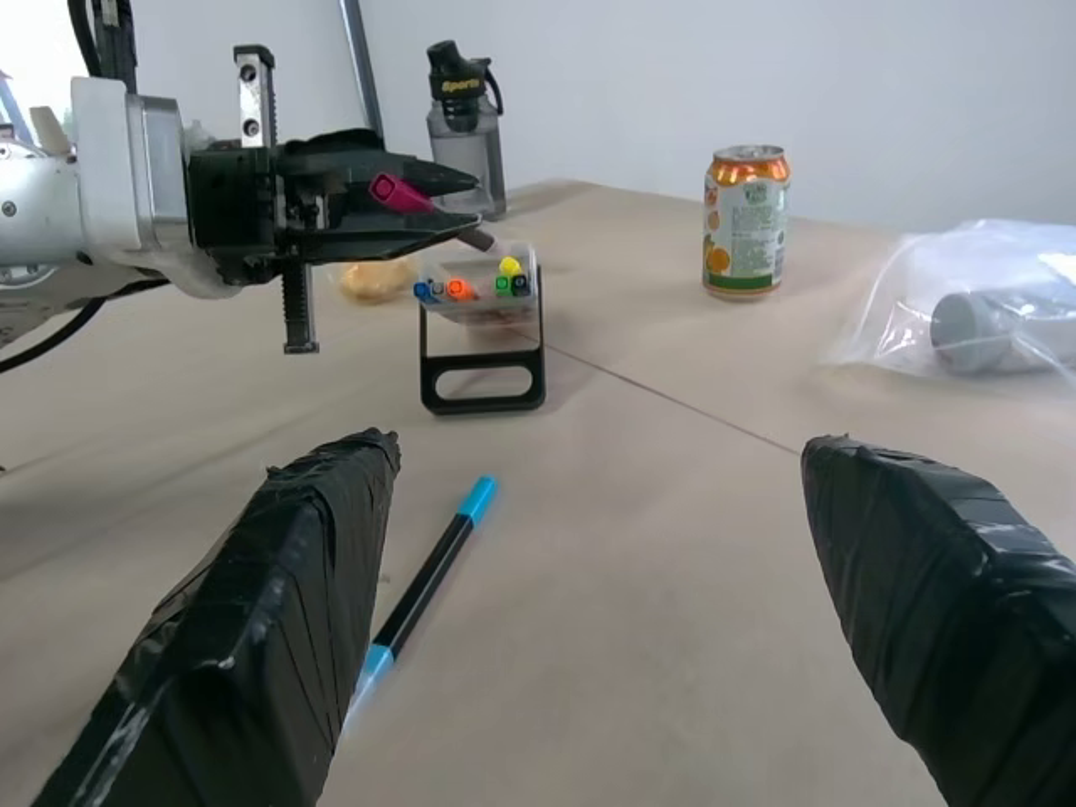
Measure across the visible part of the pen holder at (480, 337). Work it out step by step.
True size: about 9.8 cm
Opposite edges: (475, 253), (486, 413)
Apparent size = sqrt((486 - 475)^2 + (413 - 253)^2) = 160 px
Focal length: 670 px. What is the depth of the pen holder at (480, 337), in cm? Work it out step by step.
Depth = focal length * true size / apparent size = 670 * 9.8 / 160 = 41.0 cm
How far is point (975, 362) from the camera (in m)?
0.380
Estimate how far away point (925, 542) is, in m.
0.069
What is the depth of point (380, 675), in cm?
24.9
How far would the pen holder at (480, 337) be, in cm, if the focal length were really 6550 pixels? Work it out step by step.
Depth = focal length * true size / apparent size = 6550 * 9.8 / 160 = 401.2 cm
